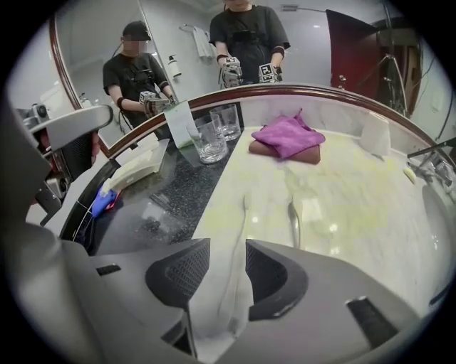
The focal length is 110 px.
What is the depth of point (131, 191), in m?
0.269
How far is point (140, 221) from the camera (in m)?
0.189
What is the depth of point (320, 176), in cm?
16.4
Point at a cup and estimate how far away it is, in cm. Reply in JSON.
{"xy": [206, 133], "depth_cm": 20.9}
